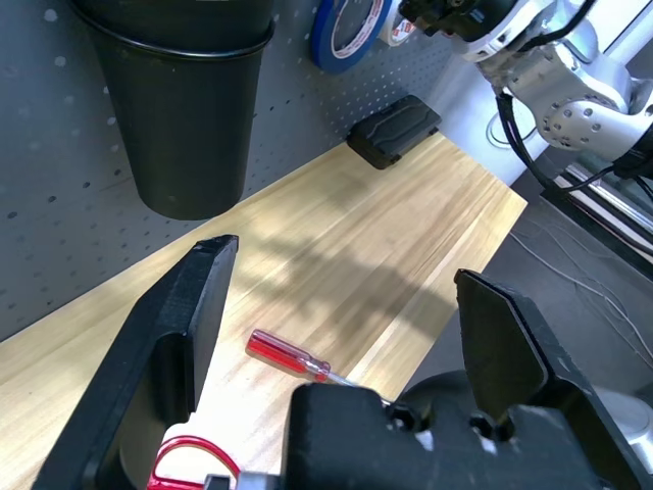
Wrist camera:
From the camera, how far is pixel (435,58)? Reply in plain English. In camera coordinates, pixel (435,58) has a depth of 27.4 inches.
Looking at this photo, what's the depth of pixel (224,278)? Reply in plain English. Pixel (224,278) has a depth from the camera of 4.5 inches.
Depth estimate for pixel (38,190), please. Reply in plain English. Pixel (38,190) has a depth from the camera of 9.7 inches.
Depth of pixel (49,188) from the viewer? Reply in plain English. Seen from the camera, pixel (49,188) lies at a depth of 9.9 inches.
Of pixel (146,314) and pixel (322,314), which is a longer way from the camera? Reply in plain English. Of pixel (146,314) and pixel (322,314), the more distant from the viewpoint is pixel (322,314).
